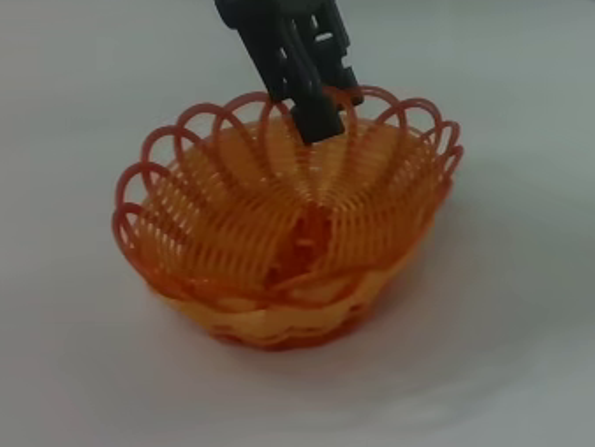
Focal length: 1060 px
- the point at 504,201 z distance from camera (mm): 483
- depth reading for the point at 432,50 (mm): 689
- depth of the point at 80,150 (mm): 547
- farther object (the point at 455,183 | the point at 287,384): point at 455,183
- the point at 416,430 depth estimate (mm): 338
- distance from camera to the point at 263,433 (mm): 339
